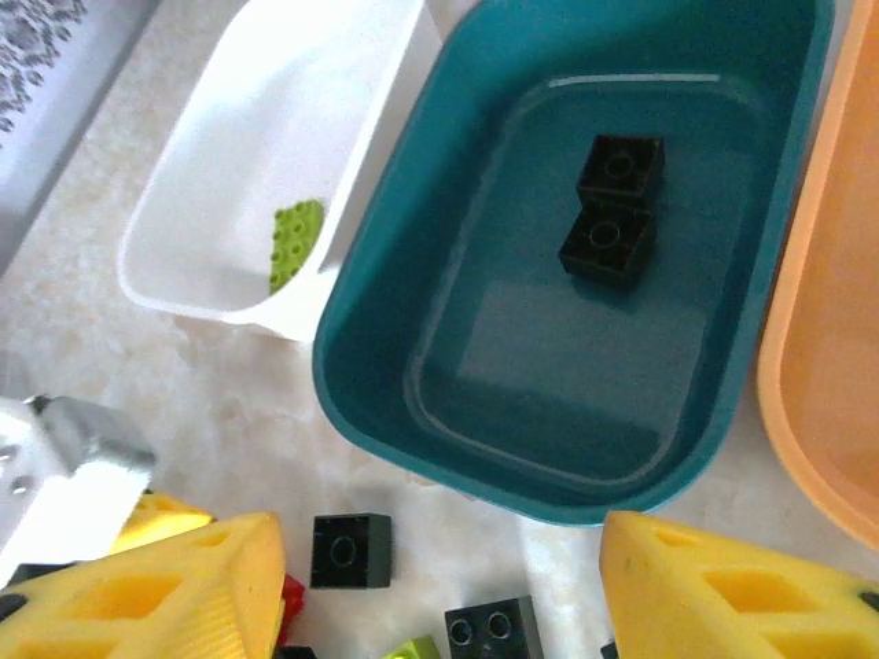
<question>Say someone nudges the orange plastic tub at x=819, y=353 straight toward the middle of the picture. Would it slide right or left?</question>
<answer>left</answer>
<question>If the gripper must move away from the studded lime brick at x=297, y=223, should it shift right or left in this view?</question>
<answer>right</answer>
